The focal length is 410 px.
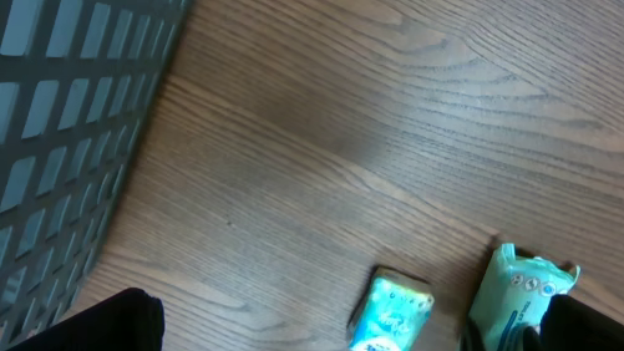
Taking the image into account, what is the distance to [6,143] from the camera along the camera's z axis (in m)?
0.167

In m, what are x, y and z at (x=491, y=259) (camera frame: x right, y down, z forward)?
(0.157, 0.074, 0.342)

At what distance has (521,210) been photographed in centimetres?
33.2

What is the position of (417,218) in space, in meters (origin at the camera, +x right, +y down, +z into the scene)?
(0.092, 0.037, 0.342)

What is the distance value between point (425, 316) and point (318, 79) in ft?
0.706

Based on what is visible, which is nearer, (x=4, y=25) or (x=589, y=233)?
(x=4, y=25)

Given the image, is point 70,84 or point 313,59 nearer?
point 70,84

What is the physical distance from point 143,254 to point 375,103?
24.3cm

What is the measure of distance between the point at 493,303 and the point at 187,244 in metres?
0.270

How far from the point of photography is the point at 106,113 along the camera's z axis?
0.238 meters

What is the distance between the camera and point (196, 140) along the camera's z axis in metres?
0.345

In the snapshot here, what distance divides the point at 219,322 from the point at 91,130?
0.227 metres

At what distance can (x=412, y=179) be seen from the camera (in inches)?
13.17

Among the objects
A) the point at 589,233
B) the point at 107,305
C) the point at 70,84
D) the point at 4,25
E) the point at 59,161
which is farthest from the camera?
the point at 589,233

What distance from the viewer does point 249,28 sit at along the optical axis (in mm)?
319

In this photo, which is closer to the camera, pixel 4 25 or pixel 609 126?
pixel 4 25

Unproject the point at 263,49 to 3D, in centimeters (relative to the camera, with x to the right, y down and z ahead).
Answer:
(-3.7, -10.0, 32.2)

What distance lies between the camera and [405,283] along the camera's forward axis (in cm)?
33.8

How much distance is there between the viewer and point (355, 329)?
1.136 ft

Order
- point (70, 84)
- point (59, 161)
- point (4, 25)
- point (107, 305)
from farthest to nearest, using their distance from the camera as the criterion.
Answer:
point (59, 161)
point (70, 84)
point (4, 25)
point (107, 305)

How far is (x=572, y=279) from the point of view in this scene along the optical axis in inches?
12.72

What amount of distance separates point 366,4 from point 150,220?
257 mm

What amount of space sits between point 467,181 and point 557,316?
0.843ft
